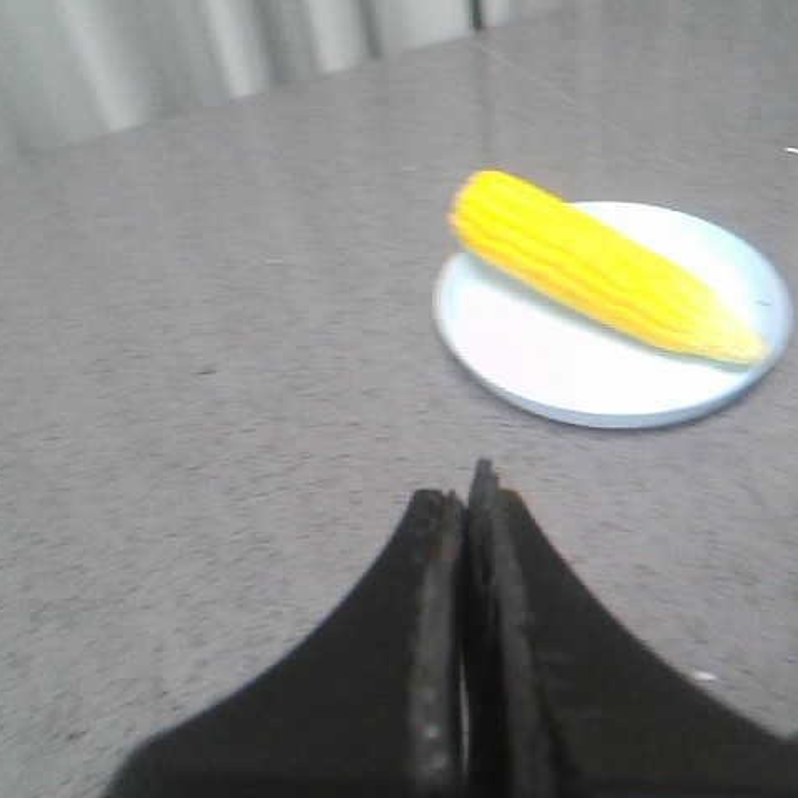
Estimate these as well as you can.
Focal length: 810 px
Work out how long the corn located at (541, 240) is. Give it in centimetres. Roughly 18.5 cm.
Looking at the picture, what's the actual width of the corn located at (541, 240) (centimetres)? About 4.3 cm, judging by the image.
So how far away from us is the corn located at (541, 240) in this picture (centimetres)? Its depth is about 43.1 cm.
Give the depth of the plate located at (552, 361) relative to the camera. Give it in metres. The plate located at (552, 361) sits about 0.426 m away.
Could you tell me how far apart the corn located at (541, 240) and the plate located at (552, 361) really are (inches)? About 2.5 in apart.
